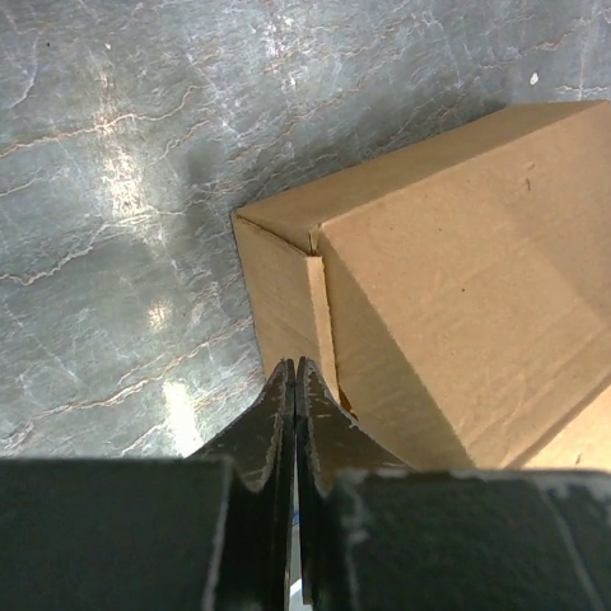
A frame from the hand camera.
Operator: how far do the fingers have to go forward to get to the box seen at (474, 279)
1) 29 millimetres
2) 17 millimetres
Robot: 1
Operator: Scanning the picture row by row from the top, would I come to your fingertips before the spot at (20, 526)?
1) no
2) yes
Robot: 2
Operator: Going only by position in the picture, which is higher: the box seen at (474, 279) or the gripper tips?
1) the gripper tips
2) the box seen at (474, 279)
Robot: 2
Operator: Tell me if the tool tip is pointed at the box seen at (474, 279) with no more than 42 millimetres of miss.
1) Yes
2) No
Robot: 2
